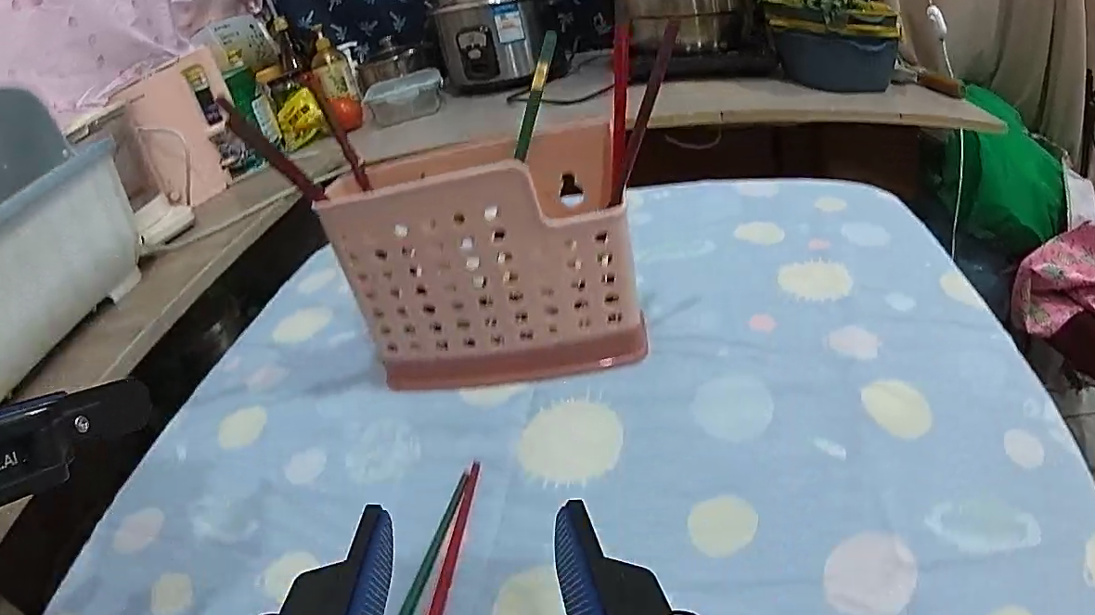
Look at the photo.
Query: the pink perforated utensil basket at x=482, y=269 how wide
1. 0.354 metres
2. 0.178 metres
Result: 2
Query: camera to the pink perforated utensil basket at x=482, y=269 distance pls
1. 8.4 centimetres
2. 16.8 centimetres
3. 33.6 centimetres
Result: 3
